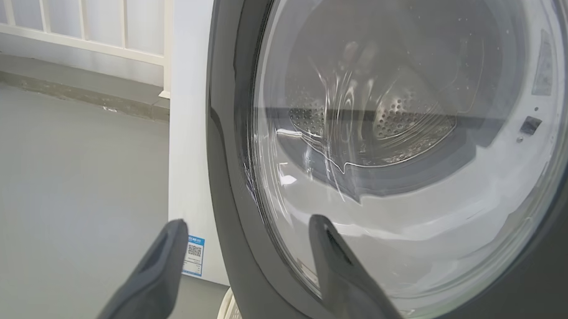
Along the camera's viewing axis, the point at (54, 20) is 1097 mm out.
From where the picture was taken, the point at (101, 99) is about 1124 mm away.
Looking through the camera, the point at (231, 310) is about 448 mm away.
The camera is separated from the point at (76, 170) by 819 mm.
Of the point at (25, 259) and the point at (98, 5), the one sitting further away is the point at (98, 5).
